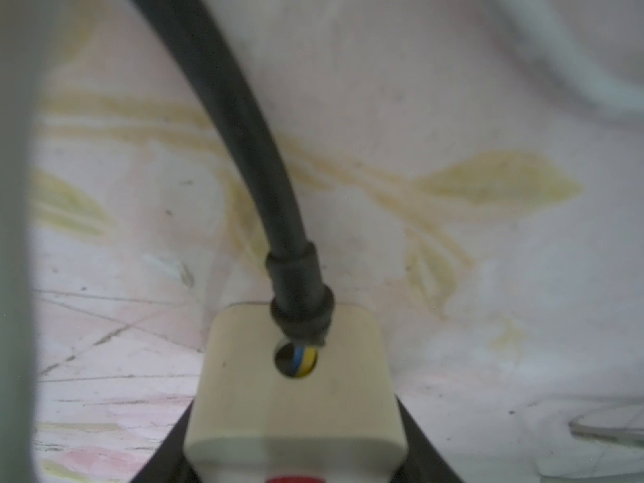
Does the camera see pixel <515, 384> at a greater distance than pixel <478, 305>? yes
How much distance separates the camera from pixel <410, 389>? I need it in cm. 10.5 cm
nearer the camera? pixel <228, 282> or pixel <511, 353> pixel <228, 282>
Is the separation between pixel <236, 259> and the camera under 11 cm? yes
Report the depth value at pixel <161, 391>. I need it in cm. 10.0 cm
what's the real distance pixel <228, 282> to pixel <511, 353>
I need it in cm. 9.0 cm
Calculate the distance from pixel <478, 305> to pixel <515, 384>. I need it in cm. 5.3 cm
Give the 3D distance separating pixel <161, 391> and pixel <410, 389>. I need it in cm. 9.5 cm
